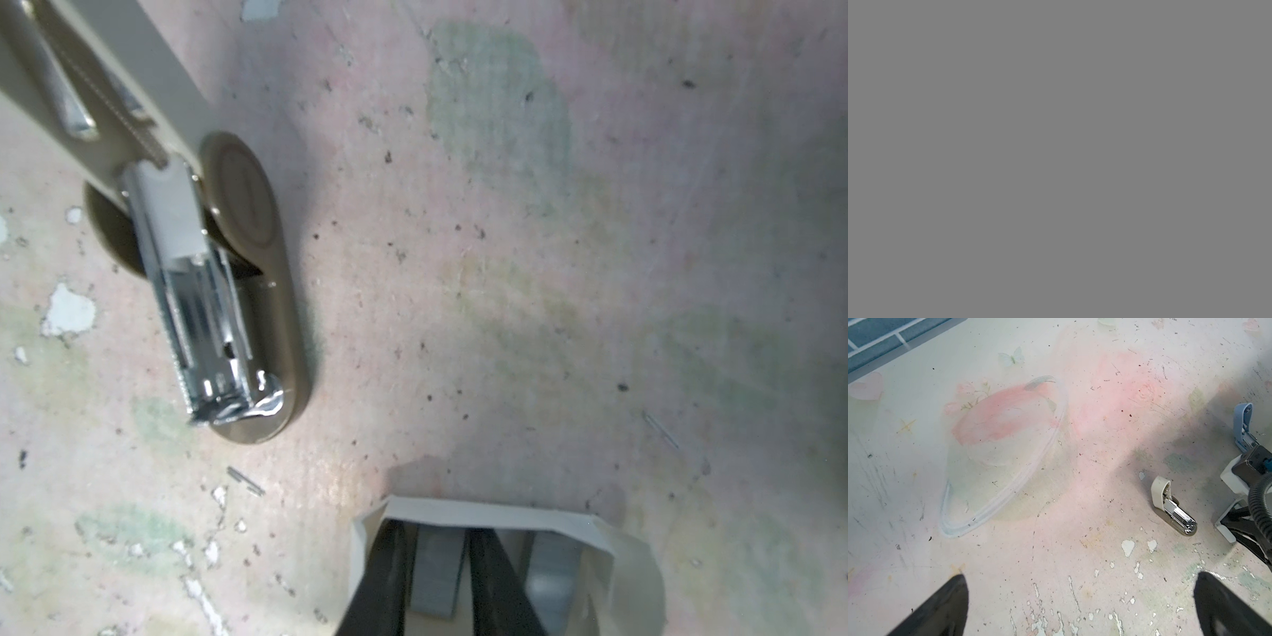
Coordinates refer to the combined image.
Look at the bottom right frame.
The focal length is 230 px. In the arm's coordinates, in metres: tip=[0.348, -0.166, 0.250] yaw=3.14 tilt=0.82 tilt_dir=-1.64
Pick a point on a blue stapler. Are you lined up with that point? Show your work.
Blue stapler: at (1243, 423)
Going straight down, the gripper lands at: (1063, 554)
Error right in the picture ≈ 0.271 m
Error up in the picture ≈ 0.170 m
Picture right, in the arm's axes = (cos(yaw), sin(yaw)) = (cos(3.14), sin(3.14)) = (-1.000, 0.002)
Picture up, in the arm's axes = (-sin(yaw), cos(yaw)) = (-0.002, -1.000)
Move = error right × picture right + error up × picture up = 0.271 × (-1.000, 0.002) + 0.170 × (-0.002, -1.000) = (-0.271, -0.169) m
New position = tip + move = (0.348, -0.166) + (-0.271, -0.169) = (0.077, -0.335) m
Length of the move = √((-0.271)² + (-0.169)²) = 0.319 m
Lined up (within 0.02 m)? 0.319 ≥ 0.02, so no
